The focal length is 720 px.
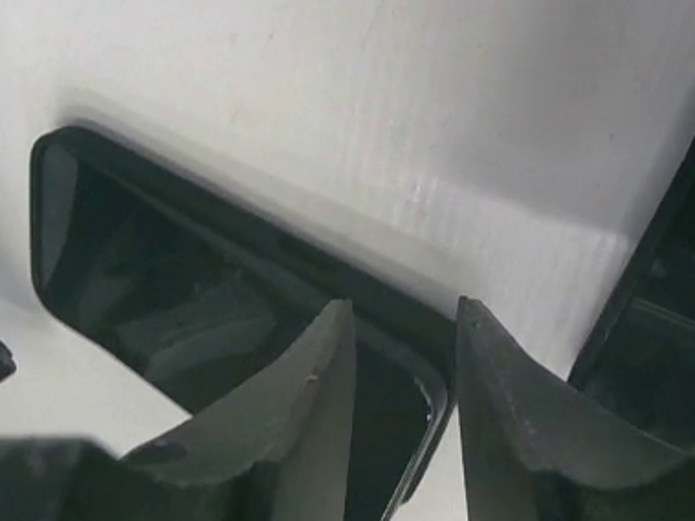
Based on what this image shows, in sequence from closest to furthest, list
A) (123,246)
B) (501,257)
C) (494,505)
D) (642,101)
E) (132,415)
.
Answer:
(494,505)
(642,101)
(501,257)
(123,246)
(132,415)

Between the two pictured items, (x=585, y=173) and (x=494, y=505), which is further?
(x=585, y=173)

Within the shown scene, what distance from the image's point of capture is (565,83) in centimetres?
15.0

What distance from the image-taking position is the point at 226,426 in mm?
86

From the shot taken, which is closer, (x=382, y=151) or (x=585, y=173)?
(x=585, y=173)

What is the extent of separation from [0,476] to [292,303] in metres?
0.171

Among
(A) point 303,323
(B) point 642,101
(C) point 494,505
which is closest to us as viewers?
(C) point 494,505

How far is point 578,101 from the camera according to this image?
0.493 ft

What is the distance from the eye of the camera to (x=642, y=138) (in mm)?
147

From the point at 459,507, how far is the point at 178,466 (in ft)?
0.575

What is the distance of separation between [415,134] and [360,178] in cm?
2.1

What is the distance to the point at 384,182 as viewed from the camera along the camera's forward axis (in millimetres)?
184

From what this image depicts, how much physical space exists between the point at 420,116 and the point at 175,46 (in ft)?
0.241

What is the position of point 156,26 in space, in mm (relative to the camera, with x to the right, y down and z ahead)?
(-52, -64, 197)

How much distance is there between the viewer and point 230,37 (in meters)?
0.187

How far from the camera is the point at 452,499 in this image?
0.227m

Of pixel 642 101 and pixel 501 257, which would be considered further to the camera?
pixel 501 257

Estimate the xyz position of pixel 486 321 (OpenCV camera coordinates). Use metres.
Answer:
(0.025, 0.011, 0.126)

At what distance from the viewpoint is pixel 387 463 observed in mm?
215

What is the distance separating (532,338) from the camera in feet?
0.605

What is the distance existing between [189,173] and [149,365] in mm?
71

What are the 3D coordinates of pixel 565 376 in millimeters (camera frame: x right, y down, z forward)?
(57, 30, 184)

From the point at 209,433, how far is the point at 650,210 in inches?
4.43
